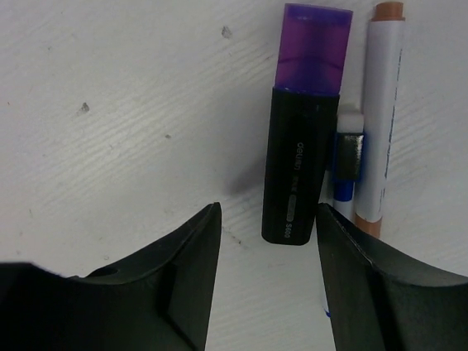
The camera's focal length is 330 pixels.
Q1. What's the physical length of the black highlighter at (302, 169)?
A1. 10.4 centimetres

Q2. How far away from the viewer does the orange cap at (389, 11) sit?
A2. 12.2 centimetres

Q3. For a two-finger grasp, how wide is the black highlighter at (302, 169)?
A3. 2.8 centimetres

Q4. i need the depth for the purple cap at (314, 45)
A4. 12.2 centimetres

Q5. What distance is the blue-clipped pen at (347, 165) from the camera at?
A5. 14.0 centimetres

